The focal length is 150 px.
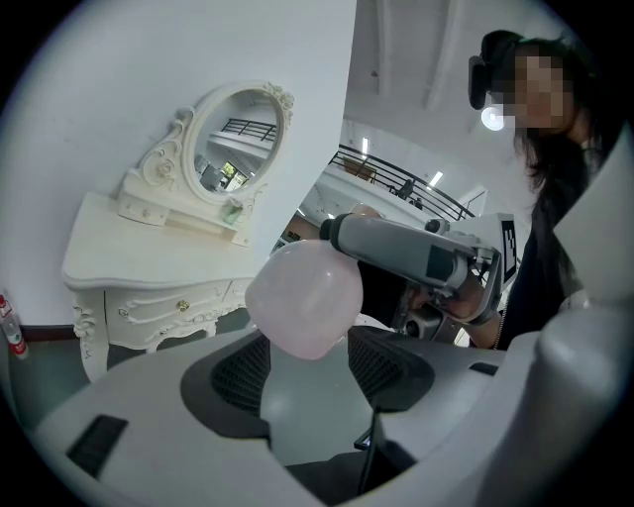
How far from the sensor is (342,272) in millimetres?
87

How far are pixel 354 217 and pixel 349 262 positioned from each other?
0.029 metres

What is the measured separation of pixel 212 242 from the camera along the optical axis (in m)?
0.638

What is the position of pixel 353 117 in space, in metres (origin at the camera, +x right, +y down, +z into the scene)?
(1.168, -4.083, 3.523)

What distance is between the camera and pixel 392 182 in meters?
3.223

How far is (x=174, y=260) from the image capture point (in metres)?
0.451

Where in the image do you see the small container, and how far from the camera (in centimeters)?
(303, 296), 7.9 centimeters

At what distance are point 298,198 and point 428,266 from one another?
4.610 ft

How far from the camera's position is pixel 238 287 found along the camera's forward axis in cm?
56.4

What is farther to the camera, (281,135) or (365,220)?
(281,135)

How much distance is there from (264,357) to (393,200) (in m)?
3.406

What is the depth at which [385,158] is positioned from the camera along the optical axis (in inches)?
169.10

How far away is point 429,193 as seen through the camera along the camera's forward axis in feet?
9.842

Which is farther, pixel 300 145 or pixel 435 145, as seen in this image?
pixel 435 145

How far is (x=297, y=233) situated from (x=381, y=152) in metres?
4.450

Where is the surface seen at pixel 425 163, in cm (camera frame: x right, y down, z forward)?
(340.9, -272.5, 357.1)

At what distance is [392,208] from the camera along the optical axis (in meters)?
2.818

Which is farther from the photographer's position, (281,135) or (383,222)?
(281,135)
